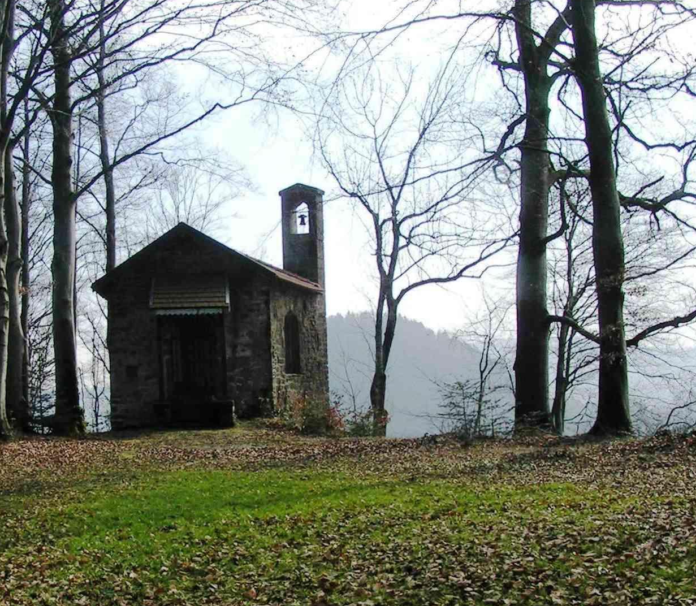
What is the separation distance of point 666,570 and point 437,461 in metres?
6.00

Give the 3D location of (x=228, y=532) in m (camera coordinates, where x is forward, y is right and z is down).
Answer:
(7.66, -1.07, 2.05)

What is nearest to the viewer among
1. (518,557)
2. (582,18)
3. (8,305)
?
(518,557)

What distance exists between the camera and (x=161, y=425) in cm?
2039

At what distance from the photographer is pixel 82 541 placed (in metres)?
7.66

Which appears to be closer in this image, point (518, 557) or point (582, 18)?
point (518, 557)

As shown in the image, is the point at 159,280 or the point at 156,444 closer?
the point at 156,444

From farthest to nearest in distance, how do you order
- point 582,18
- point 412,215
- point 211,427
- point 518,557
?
point 412,215, point 211,427, point 582,18, point 518,557

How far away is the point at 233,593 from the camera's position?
6.01 meters

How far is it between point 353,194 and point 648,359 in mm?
11578

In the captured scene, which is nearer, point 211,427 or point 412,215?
point 211,427

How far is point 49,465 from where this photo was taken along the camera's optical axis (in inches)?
489

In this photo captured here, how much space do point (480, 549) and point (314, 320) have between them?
61.1ft

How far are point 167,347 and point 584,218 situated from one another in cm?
1074

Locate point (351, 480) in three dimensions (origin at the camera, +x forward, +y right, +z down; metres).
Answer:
(10.11, 0.04, 2.09)

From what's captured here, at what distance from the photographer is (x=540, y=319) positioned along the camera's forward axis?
48.8 feet

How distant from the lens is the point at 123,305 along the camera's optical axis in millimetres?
21497

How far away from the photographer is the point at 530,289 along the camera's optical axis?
15.0 meters

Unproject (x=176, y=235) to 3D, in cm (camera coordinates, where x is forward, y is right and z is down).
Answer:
(2177, -433, -171)

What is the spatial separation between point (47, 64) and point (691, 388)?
16232 mm

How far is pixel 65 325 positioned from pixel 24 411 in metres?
1.96

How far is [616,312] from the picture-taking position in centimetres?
1253

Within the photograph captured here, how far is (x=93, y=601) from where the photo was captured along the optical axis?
19.9 ft
